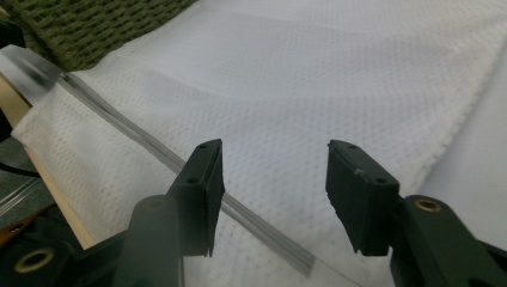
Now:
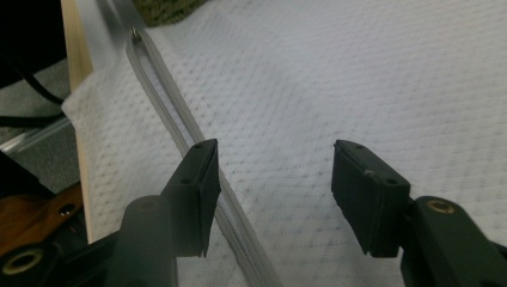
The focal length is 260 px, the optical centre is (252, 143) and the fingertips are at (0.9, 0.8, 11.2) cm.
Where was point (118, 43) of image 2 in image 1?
[49, 88]
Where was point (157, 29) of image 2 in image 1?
[79, 71]
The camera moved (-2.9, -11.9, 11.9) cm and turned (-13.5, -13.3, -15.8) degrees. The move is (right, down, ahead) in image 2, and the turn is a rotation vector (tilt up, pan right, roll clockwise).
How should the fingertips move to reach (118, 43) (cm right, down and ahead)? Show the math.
In image 1: (49, 88)
Lens distortion: small
With the camera's turn undone = (49, 88) rotated by (13.5, 13.3, 15.8) degrees = (146, -13)
Shift in y = -13 − 43 = -56 px
Pixels from centre = -13 − 143 = -156 px
Depth = (focal length × move down − pixels from centre × move ahead) ÷ shift = (260 × (-11.9) − (-156) × 11.9) ÷ (-56) = (-3094 − (-1856.4)) ÷ (-56) = -1237.6 ÷ (-56) = 22.1 cm
Right of the camera ≈ -11.5 cm
Down from the camera ≈ -8.6 cm
From the fingertips = (right, down, depth) − fingertips = (-11.5, -8.6, 22.1) − (0.9, 0.8, 11.2) = (-12.4, -9.4, 10.9) cm
If I closed now, would that point be between the fingertips? no
